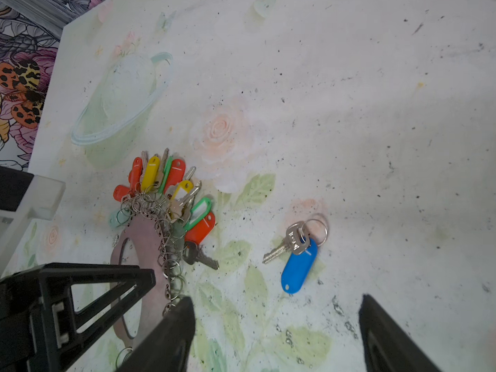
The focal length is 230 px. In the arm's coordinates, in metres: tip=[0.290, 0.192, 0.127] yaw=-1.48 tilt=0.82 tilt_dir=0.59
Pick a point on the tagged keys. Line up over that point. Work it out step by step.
Tagged keys: at (166, 187)
Where the gripper would land: (337, 269)
Gap right in the picture ≈ -0.211 m
Gap up in the picture ≈ 0.084 m
Picture right, in the arm's axes = (cos(yaw), sin(yaw)) = (cos(-1.48), sin(-1.48)) = (0.091, -0.996)
Picture up, in the arm's axes = (-sin(yaw), cos(yaw)) = (0.996, 0.091)
Move = gap right × picture right + gap up × picture up = -0.211 × (0.091, -0.996) + 0.084 × (0.996, 0.091) = (0.064, 0.218) m
Goal = tip + move = (0.290, 0.192) + (0.064, 0.218) = (0.354, 0.410) m
Length of the move = √(0.064² + 0.218²) = 0.227 m
Already lined up (within 0.02 m)? 0.227 ≥ 0.02, so no
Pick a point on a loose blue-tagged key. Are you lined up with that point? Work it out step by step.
Loose blue-tagged key: at (299, 269)
Where the gripper would land: (337, 269)
Gap right in the picture ≈ -0.031 m
Gap up in the picture ≈ -0.001 m
Picture right, in the arm's axes = (cos(yaw), sin(yaw)) = (cos(-1.48), sin(-1.48)) = (0.091, -0.996)
Picture up, in the arm's axes = (-sin(yaw), cos(yaw)) = (0.996, 0.091)
Move = gap right × picture right + gap up × picture up = -0.031 × (0.091, -0.996) + (-0.001) × (0.996, 0.091) = (-0.004, 0.031) m
Goal = tip + move = (0.290, 0.192) + (-0.004, 0.031) = (0.286, 0.223) m
Length of the move = √((-0.004)² + 0.031²) = 0.031 m
Lined up (within 0.02 m)? 0.031 ≥ 0.02, so no
